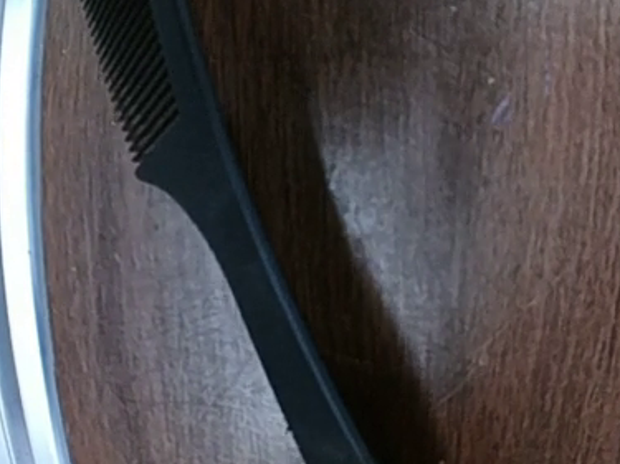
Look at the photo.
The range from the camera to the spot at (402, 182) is 8 centimeters.
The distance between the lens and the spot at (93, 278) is 11 centimeters.
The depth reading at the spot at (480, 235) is 8 centimeters.
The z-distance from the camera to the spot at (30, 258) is 11 centimeters.
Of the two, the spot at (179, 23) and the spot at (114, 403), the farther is the spot at (114, 403).
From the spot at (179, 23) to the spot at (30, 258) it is 6 centimeters.
